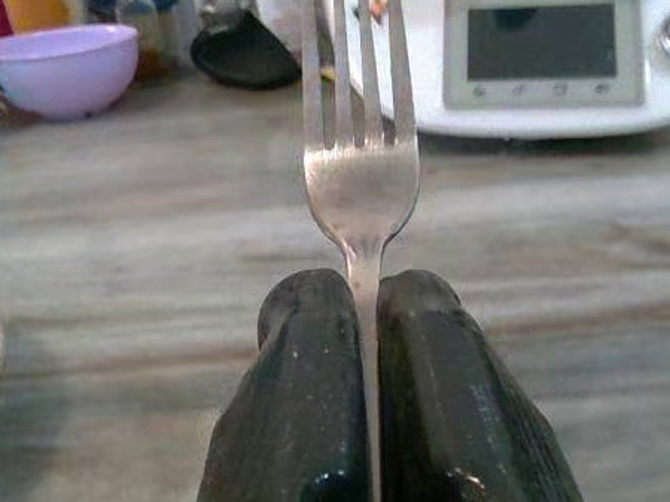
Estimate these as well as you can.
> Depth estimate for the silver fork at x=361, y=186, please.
around 12.1 centimeters
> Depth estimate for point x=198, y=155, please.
around 42.7 centimeters
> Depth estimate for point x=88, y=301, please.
around 26.9 centimeters
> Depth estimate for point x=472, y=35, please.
around 38.4 centimeters
